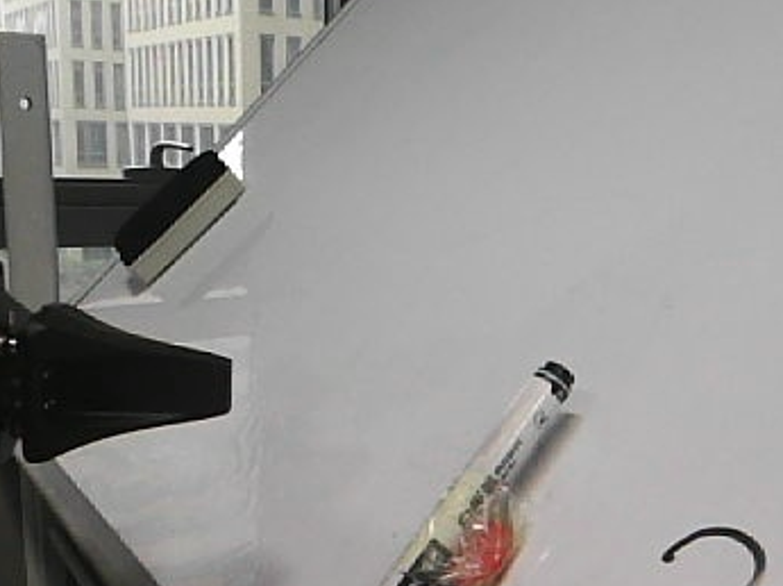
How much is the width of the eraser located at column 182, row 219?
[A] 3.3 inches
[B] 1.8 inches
B
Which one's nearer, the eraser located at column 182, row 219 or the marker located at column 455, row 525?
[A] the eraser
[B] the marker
B
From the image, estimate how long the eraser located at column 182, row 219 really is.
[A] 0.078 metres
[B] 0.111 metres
B
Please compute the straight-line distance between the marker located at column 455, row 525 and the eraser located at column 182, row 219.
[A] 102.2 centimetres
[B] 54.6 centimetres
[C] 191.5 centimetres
B
